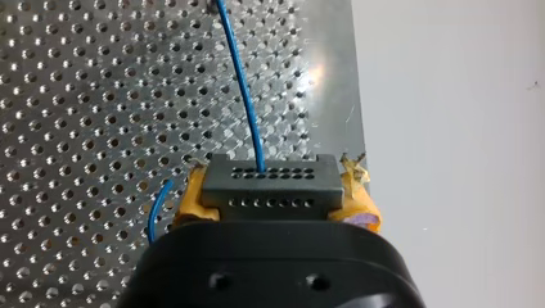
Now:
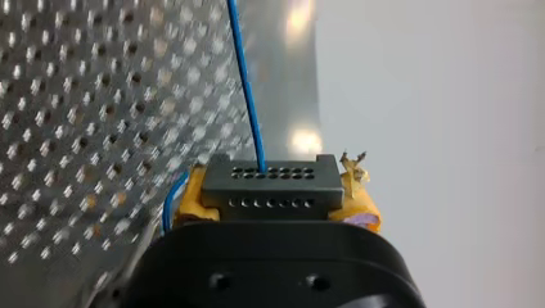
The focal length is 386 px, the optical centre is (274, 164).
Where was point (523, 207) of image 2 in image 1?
out of view
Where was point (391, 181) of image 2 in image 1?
[434, 266]
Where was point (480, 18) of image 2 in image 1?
[496, 131]
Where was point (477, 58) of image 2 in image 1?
[496, 162]
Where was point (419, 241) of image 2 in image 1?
out of view
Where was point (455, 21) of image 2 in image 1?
[476, 135]
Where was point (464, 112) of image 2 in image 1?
[490, 206]
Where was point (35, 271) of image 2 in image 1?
out of view
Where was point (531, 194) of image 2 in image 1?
out of view
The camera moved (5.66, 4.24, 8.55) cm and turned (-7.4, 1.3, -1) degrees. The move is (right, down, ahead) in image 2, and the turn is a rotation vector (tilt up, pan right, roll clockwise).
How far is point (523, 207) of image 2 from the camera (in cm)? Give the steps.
Same point in image 1: out of view, so can't triangulate
Depth: about 38.7 cm
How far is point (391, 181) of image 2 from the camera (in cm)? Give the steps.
Same point in image 1: (434, 266)
Lens distortion: small
With the camera's turn undone = (434, 266) rotated by (7.4, -1.3, 1) degrees = (419, 216)
Parallax in y = 216 - 181 = 35 px
Pixels from centre = 216 - 164 = 52 px
Depth = (focal length * move down - pixels from centre * move ahead) / parallax = (386 * 4.24 - 52 * 8.55) / 35 = (1636.64 - 444.6) / 35 = 1192.04 / 35 = 34.1 cm
